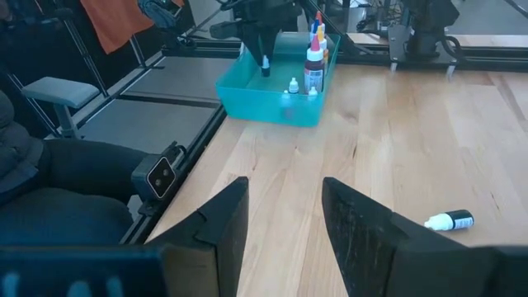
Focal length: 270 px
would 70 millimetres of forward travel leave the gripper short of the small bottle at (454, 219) yes
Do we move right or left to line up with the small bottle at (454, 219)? Right, judging by the image.
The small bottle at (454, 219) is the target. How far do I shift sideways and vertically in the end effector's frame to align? Move the gripper 198 millimetres right and 120 millimetres down.
